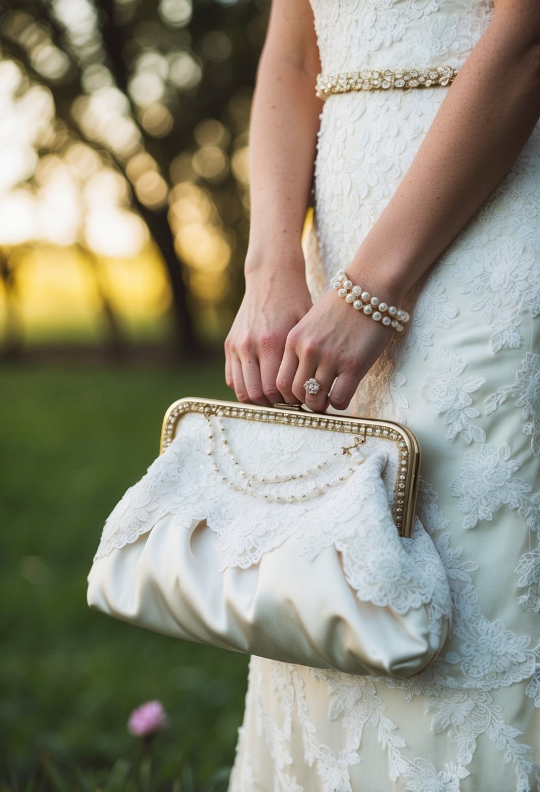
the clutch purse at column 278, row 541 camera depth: 0.848 meters.
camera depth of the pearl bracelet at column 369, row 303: 0.873 meters.
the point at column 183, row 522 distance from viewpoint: 0.897 meters.
